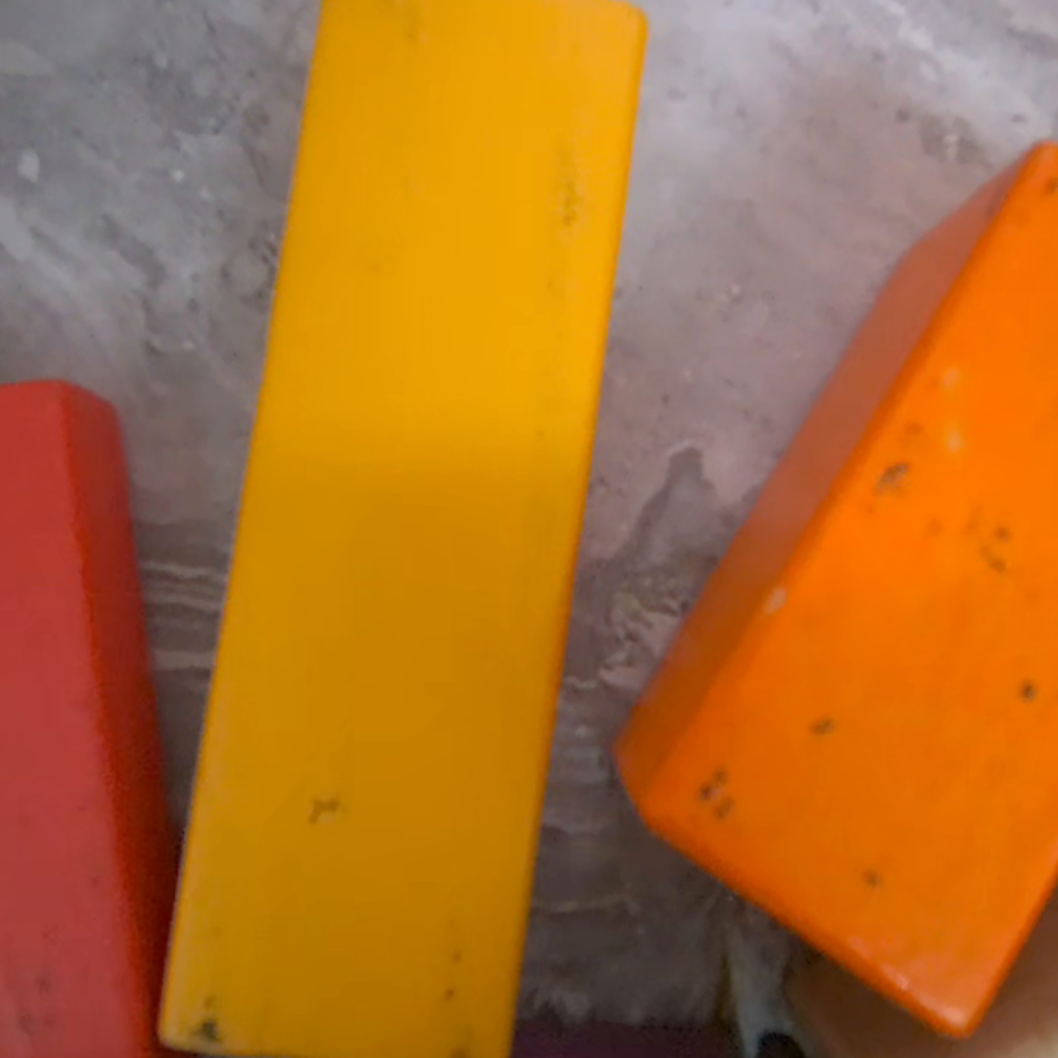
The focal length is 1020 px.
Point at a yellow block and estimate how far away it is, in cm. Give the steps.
Position in the image: (379, 724)
Endpoints: (245, 496), (577, 541)
Size in the image = √((577 − 245)² + (541 − 496)²) = 335 px
True size ≈ 2.9 cm
Distance from the camera = focal length × true size / size in the image = 1020 × 2.9 / 335 = 8.8 cm
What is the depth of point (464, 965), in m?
0.086
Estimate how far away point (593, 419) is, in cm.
8.9
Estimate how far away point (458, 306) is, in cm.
8.9
